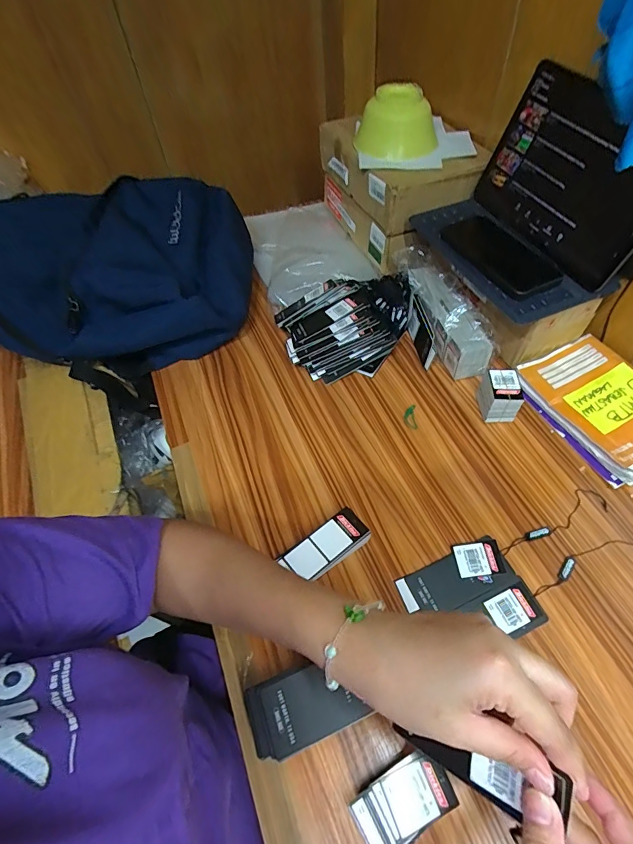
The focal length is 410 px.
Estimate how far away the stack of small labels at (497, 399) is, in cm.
53.2
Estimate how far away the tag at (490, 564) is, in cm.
44.1
